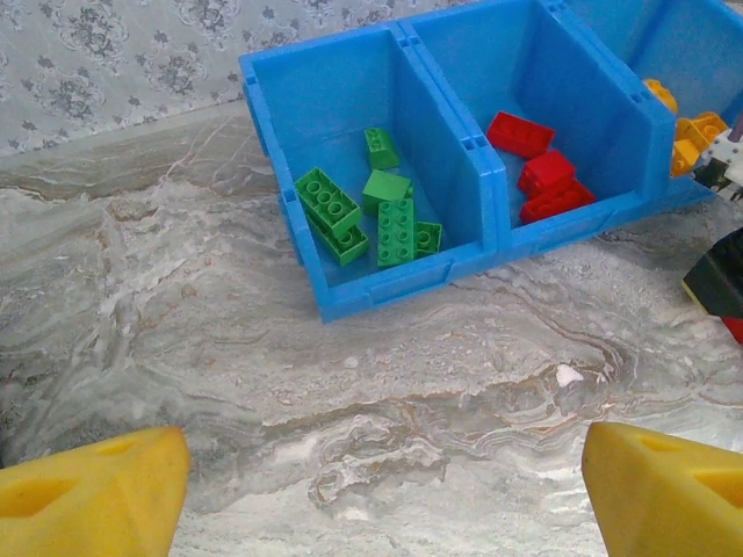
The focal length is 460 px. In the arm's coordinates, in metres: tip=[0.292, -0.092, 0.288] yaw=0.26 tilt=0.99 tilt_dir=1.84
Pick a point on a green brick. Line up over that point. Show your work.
Green brick: pixel (326, 202)
Going straight down, the gripper lands at: (388, 522)
Gap right in the picture ≈ -0.052 m
Gap up in the picture ≈ 0.251 m
Picture right, in the arm's axes = (cos(yaw), sin(yaw)) = (cos(0.26), sin(0.26)) = (0.966, 0.257)
Picture up, in the arm's axes = (-sin(yaw), cos(yaw)) = (-0.257, 0.966)
Move = gap right × picture right + gap up × picture up = -0.052 × (0.966, 0.257) + 0.251 × (-0.257, 0.966) = (-0.115, 0.229) m
Goal = tip + move = (0.292, -0.092) + (-0.115, 0.229) = (0.177, 0.137) m
Distance to move = √((-0.115)² + 0.229²) = 0.256 m
Lined up before moving (within 0.02 m)? 0.256 ≥ 0.02, so no
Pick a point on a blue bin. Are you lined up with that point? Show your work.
Blue bin: pixel (430, 78)
Going straight down, the gripper lands at: (388, 522)
Gap right in the picture ≈ 0.039 m
Gap up in the picture ≈ 0.328 m
Picture right, in the arm's axes = (cos(yaw), sin(yaw)) = (cos(0.26), sin(0.26)) = (0.966, 0.257)
Picture up, in the arm's axes = (-sin(yaw), cos(yaw)) = (-0.257, 0.966)
Move = gap right × picture right + gap up × picture up = 0.039 × (0.966, 0.257) + 0.328 × (-0.257, 0.966) = (-0.047, 0.327) m
Goal = tip + move = (0.292, -0.092) + (-0.047, 0.327) = (0.245, 0.235) m
Distance to move = √((-0.047)² + 0.327²) = 0.330 m
Lined up (within 0.02 m)? 0.330 ≥ 0.02, so no
